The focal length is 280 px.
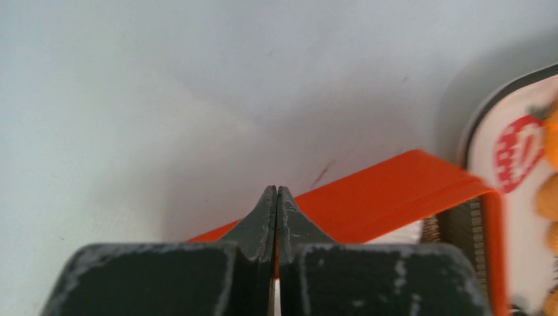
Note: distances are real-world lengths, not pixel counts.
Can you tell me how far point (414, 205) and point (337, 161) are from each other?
0.054 meters

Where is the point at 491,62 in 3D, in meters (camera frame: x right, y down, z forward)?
(0.135, -0.061, 0.179)

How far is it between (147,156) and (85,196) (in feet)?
0.139

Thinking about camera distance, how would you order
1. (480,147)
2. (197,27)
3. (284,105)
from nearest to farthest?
(197,27) < (284,105) < (480,147)

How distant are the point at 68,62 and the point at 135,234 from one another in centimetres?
10.2

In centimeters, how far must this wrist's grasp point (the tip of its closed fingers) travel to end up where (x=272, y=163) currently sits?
2.9

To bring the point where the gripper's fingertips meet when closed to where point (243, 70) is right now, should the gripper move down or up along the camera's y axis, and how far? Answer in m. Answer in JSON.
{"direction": "up", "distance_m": 0.066}

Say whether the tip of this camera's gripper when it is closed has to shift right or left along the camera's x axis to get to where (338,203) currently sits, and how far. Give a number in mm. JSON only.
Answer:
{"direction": "right", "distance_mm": 36}

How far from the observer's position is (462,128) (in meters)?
0.191

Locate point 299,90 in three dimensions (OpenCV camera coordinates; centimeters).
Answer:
(1.1, -3.9, 16.3)

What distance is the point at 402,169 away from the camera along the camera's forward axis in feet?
0.574

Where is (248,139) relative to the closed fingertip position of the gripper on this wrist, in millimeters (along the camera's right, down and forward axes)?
(-17, -29, 18)

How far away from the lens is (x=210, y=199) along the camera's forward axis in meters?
0.175

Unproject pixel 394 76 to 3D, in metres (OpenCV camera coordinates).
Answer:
(0.069, -0.050, 0.170)

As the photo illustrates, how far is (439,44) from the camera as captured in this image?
169 mm

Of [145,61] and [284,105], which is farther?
[284,105]

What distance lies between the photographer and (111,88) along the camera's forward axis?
145mm

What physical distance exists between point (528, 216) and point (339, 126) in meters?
0.189

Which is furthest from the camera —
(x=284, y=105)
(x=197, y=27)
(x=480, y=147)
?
(x=480, y=147)

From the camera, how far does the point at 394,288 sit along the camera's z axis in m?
0.030

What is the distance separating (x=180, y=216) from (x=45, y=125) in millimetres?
86

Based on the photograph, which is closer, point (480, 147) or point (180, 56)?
point (180, 56)

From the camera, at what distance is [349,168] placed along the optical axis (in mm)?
185

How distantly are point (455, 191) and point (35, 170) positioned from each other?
223 mm

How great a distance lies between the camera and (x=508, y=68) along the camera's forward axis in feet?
0.598

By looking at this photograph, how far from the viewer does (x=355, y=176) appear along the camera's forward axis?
18.3 cm

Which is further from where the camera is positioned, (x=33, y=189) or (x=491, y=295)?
(x=491, y=295)
